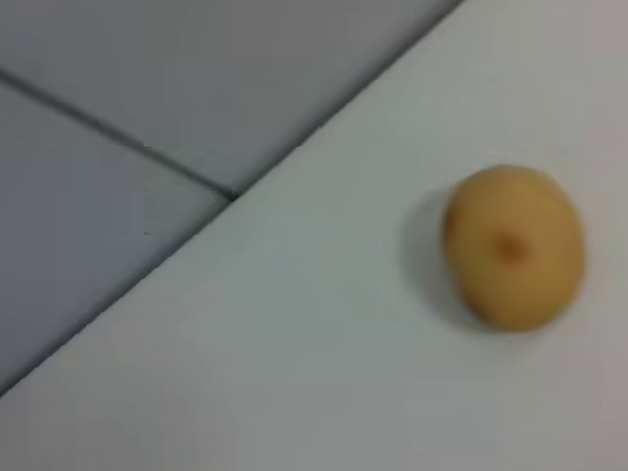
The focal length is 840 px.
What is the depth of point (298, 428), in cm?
43.8
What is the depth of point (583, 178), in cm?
41.7
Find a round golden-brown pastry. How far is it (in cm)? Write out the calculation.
Pixel: (511, 225)
Edges: (514, 166), (514, 330)
Size in pixels = 330 − 166 = 164 px
Actual size ≈ 7.3 cm
Depth = focal length × actual size / size in pixels = 840 × 7.3 / 164 = 37.4 cm
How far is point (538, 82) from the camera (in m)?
0.434
